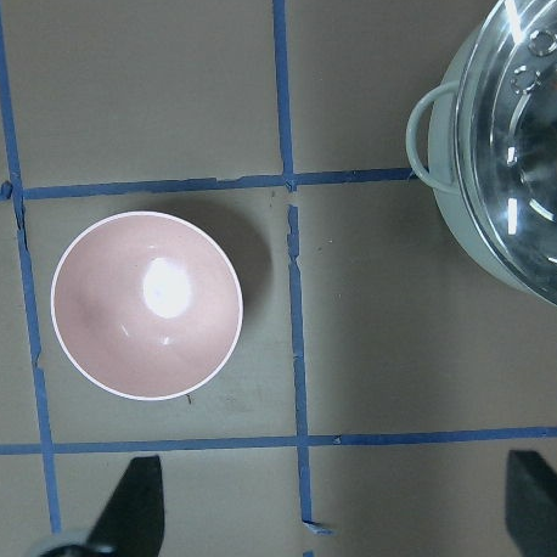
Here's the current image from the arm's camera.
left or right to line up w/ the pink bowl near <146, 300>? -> Left, as far as I can tell.
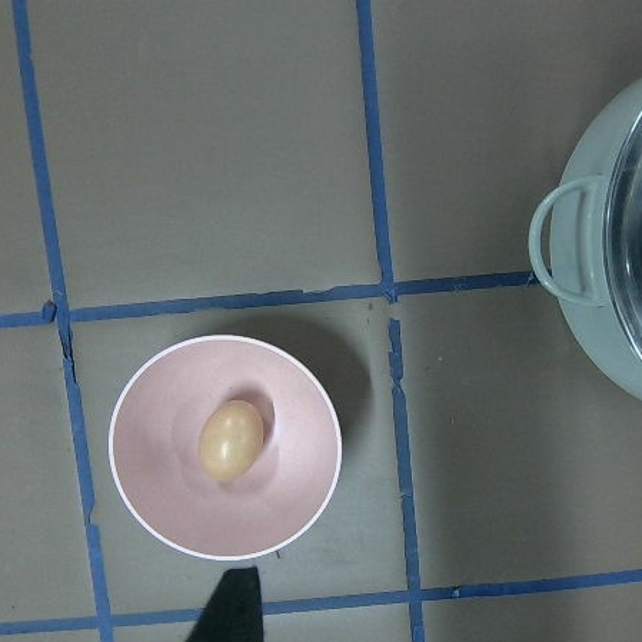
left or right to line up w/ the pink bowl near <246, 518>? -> Left, as far as I can tell.
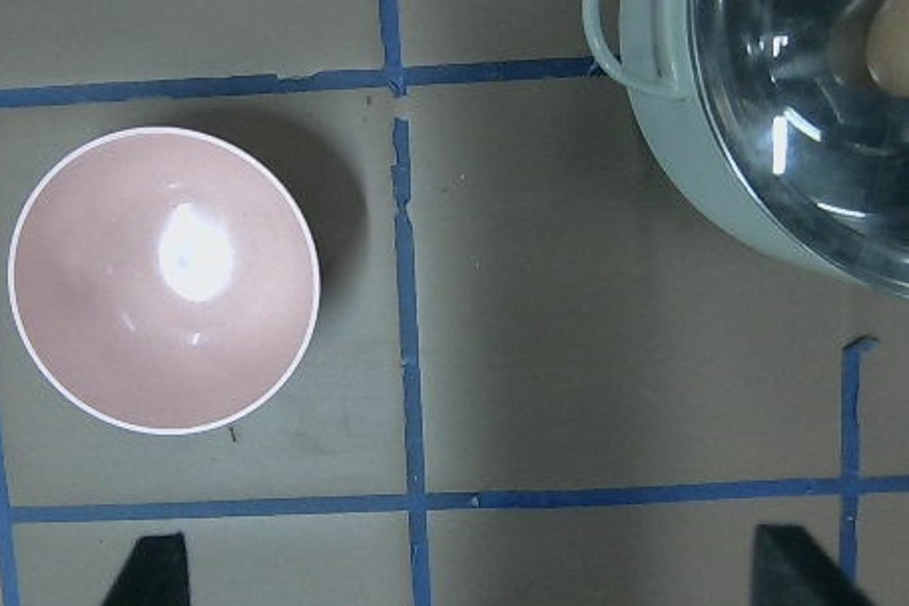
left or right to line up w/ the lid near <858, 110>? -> Right, as far as I can tell.
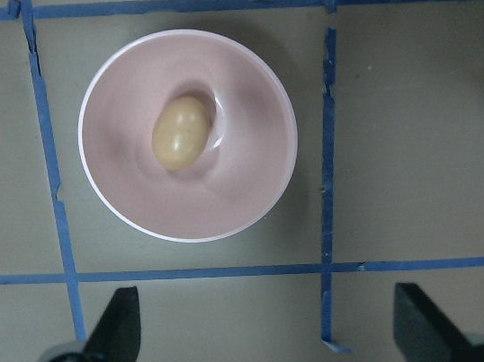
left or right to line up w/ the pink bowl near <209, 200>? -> Left, as far as I can tell.
